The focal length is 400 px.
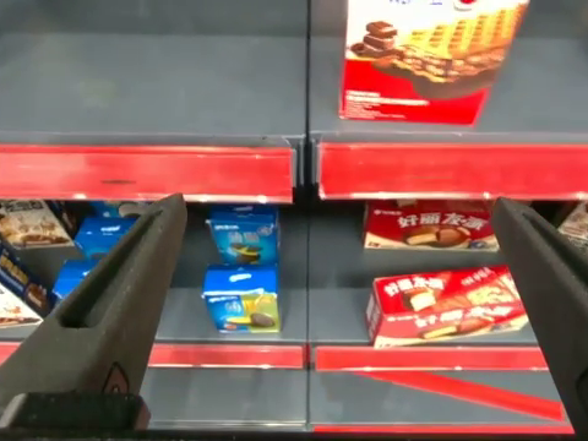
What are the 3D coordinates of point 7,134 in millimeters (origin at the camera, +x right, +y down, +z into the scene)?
(-208, -63, 299)

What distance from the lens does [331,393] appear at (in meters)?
0.85

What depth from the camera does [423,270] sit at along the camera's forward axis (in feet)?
2.24

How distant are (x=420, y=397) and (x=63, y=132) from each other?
0.87 meters

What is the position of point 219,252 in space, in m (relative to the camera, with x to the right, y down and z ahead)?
(-0.118, 0.052, 0.648)

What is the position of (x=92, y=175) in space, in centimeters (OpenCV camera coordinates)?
(-14.9, -3.3, 30.2)

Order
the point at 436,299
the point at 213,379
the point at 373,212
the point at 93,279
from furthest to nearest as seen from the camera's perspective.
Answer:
the point at 213,379
the point at 373,212
the point at 436,299
the point at 93,279

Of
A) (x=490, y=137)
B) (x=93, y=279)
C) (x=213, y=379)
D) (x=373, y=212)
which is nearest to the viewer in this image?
(x=93, y=279)

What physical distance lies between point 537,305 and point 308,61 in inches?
12.39

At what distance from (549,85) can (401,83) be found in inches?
5.82

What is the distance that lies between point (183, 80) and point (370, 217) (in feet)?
1.31

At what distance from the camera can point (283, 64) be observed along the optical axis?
357mm

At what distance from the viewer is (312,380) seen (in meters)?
0.84

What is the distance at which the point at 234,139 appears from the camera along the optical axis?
0.30m

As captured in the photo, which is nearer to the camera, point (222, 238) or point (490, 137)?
point (490, 137)

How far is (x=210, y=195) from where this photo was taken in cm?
30.5

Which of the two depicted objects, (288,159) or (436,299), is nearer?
(288,159)

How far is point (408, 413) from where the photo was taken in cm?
86.4

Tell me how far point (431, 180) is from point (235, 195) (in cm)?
14.6

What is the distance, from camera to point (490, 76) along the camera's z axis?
254 millimetres

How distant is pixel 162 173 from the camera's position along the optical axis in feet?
0.98

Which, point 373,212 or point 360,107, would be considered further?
point 373,212

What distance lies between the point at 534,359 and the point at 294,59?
0.57 m
